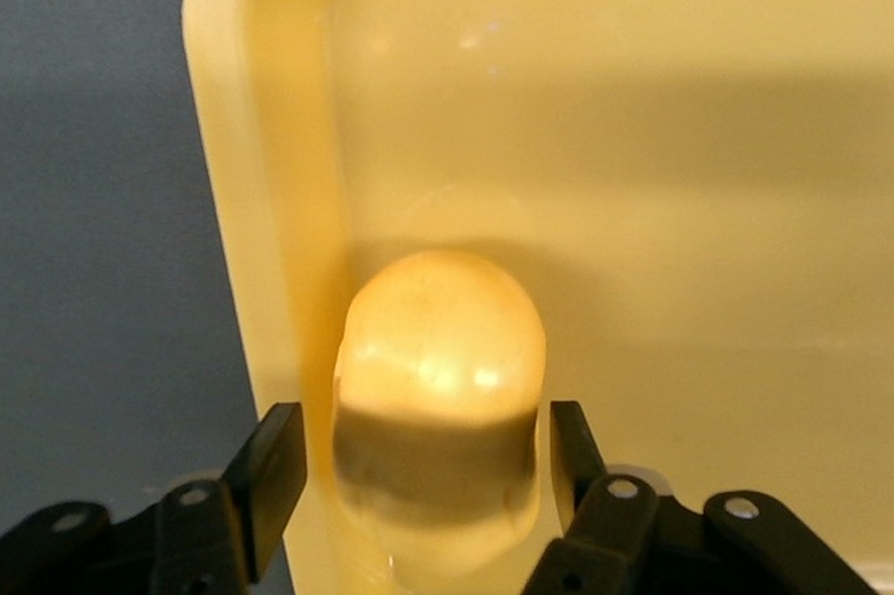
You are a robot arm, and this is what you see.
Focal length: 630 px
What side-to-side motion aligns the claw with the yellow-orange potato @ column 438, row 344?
4 mm to the right, roughly.

